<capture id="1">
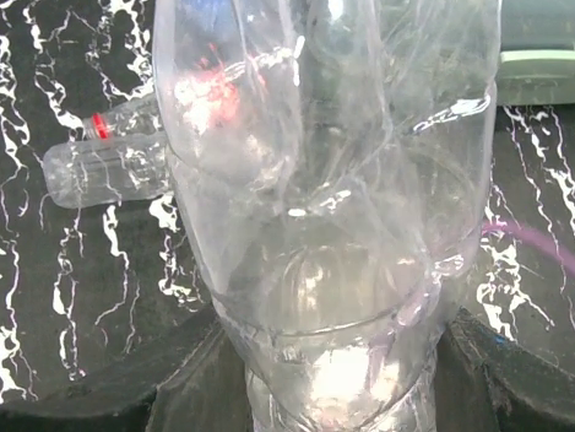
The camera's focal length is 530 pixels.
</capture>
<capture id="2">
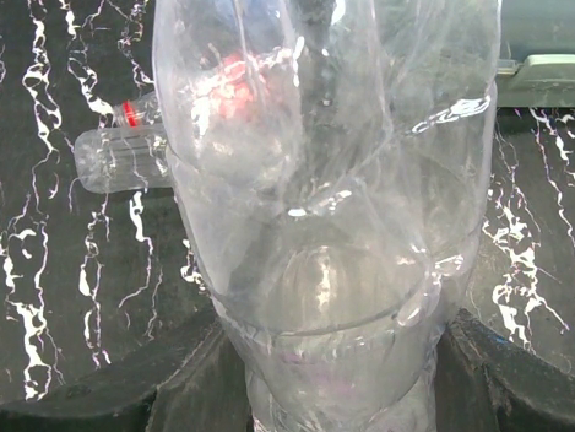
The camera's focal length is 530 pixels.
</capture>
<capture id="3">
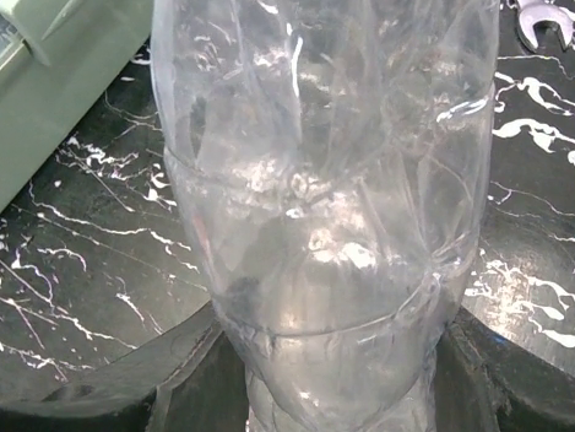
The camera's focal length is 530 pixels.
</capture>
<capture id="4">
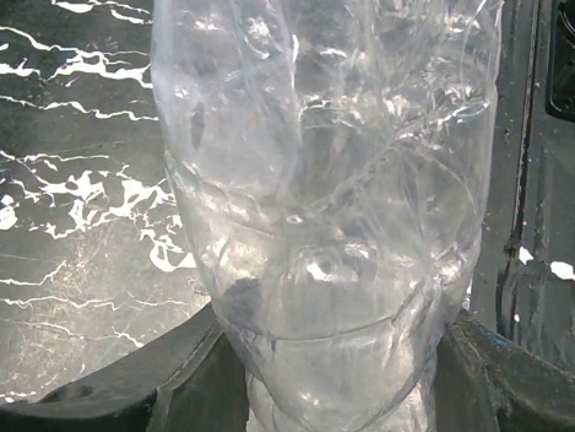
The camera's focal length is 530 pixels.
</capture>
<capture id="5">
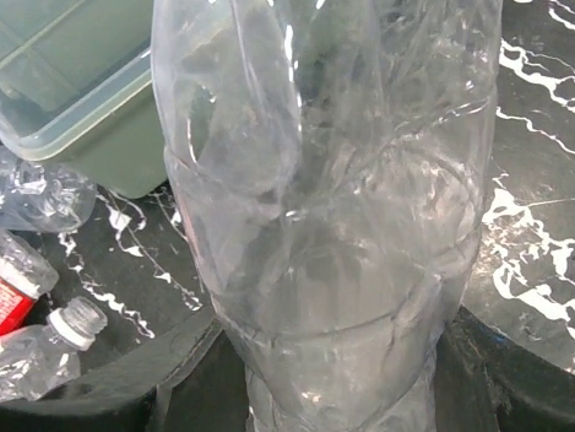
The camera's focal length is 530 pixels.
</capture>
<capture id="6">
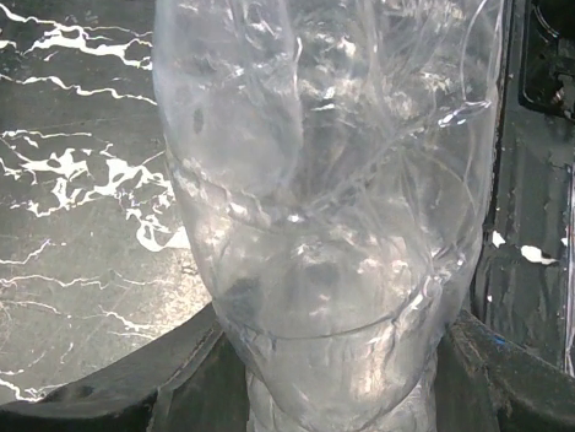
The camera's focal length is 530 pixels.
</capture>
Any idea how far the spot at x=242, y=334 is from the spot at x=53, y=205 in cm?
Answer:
31.3
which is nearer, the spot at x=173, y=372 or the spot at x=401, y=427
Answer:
spot at x=173, y=372
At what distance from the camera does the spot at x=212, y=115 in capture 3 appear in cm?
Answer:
7.9
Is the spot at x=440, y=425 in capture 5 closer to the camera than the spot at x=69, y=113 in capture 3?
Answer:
yes
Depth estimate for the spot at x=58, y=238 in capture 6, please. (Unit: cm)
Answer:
36.0
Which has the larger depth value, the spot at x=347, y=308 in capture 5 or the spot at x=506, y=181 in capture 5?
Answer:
spot at x=506, y=181 in capture 5
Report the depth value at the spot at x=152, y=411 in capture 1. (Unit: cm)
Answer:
6.8
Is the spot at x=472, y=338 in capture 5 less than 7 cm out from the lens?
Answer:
no
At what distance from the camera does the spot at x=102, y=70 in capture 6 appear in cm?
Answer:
40.8
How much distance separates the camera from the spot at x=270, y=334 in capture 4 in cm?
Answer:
8.5
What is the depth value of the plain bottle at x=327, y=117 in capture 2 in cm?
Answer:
8.0
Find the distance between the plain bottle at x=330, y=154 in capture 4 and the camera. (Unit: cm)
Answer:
7.5
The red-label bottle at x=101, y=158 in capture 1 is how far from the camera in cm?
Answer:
52.0
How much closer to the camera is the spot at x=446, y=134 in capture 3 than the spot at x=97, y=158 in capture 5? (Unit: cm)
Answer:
26.2
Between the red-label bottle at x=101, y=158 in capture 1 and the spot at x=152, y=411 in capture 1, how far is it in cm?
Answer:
48.5
